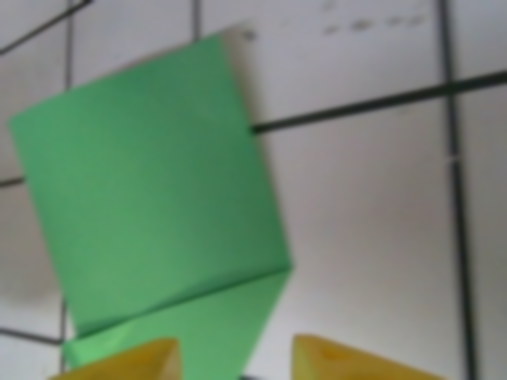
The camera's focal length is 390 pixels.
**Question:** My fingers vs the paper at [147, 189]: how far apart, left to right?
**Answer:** Should be 37 millimetres to the left.

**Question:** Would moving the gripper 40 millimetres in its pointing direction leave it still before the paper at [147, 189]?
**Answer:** Yes

